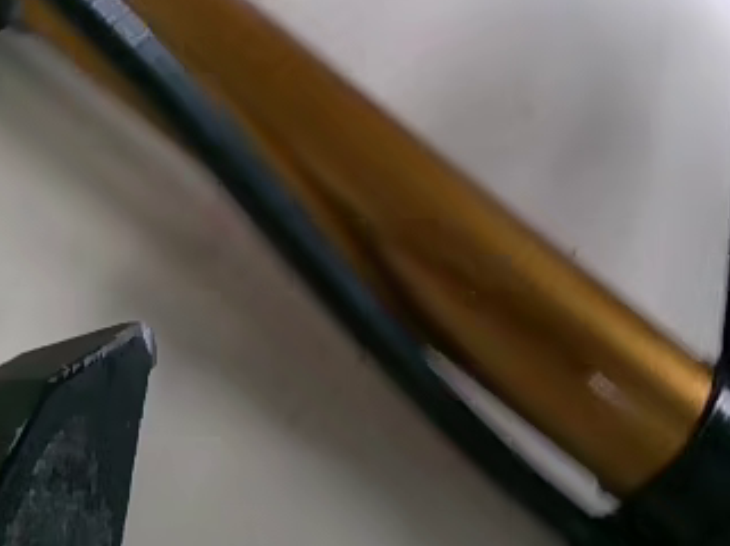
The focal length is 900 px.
| depth of the point at <390, 1> | 25.4cm. |
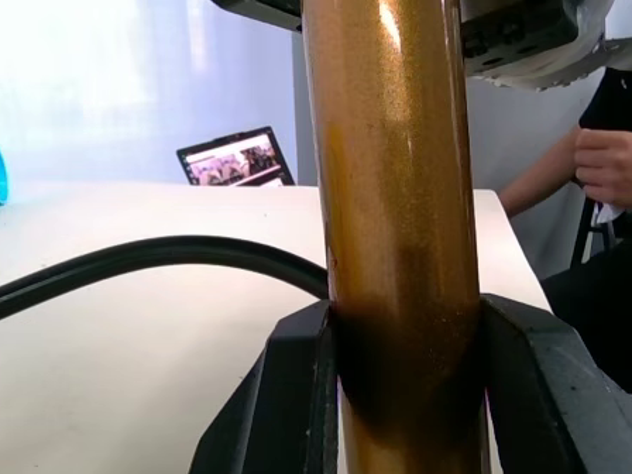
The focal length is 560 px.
| depth of the point at <216, 250> | 14.4cm. |
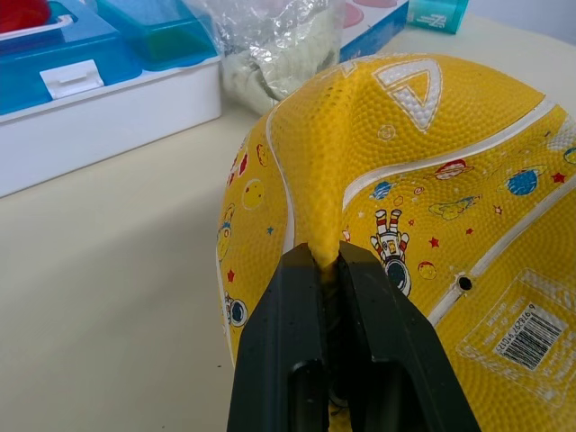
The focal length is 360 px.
| depth of the point at <340, 288> | 7.8cm. |
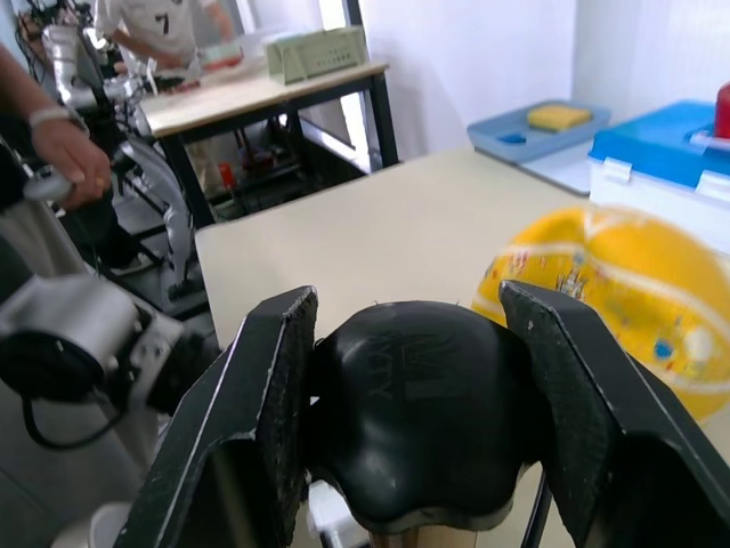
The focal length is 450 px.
| depth of the point at <209, 381> | 6.4cm. |
